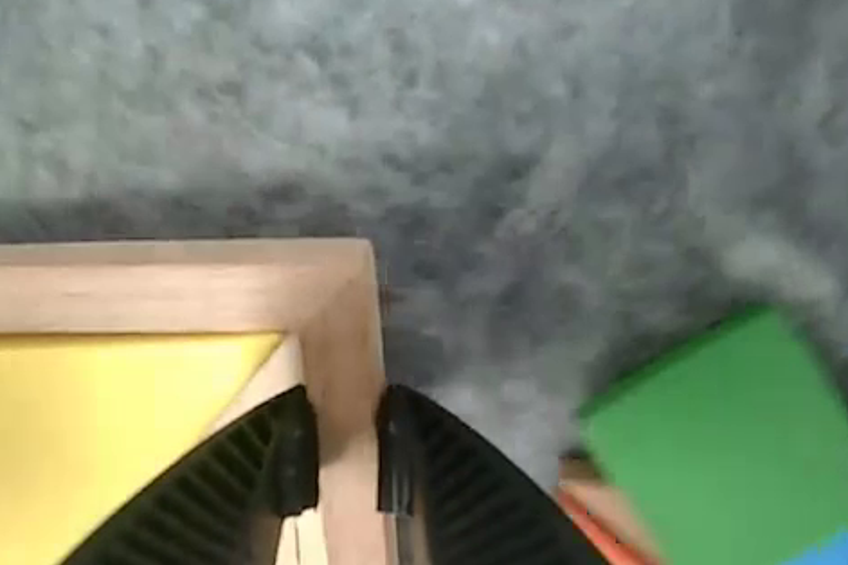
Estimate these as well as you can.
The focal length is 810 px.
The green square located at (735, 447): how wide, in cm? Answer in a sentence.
The green square located at (735, 447) is approximately 3.4cm in width.
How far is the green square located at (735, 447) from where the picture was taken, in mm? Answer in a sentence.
The estimated depth of the green square located at (735, 447) from the camera is 122mm.
